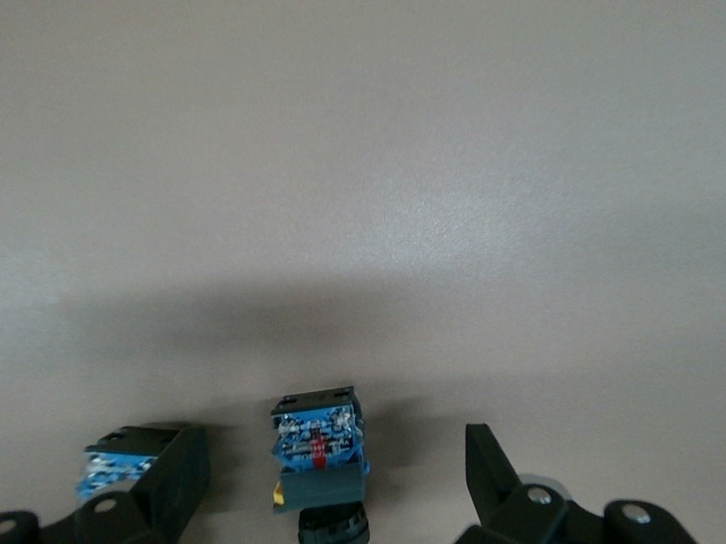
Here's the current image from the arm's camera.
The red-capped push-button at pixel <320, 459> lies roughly 0.020 m from the fingertips.
